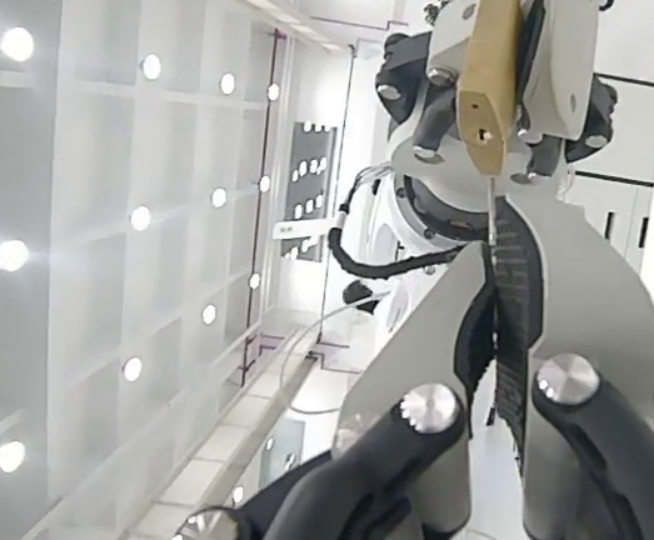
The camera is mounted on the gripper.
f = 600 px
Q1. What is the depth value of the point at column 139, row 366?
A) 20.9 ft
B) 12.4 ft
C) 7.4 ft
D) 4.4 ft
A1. A

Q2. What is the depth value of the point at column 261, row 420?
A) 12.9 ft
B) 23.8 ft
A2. B

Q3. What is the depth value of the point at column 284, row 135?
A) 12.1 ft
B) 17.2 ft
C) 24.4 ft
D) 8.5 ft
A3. C

